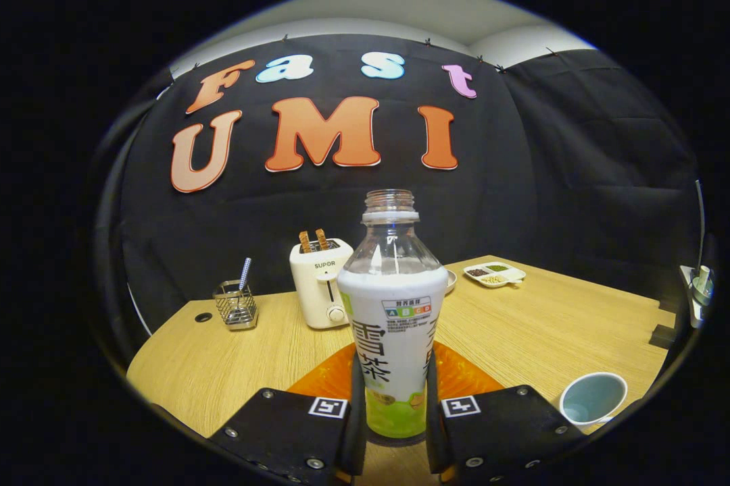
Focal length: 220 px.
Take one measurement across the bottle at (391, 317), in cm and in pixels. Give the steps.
Actual span ≈ 4.1 cm
Edges: (345, 310), (436, 324)
Apparent span = √((436 − 345)² + (324 − 310)²) = 92 px
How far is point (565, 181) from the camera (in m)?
0.85
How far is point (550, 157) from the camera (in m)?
0.87
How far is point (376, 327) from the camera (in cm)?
9.0
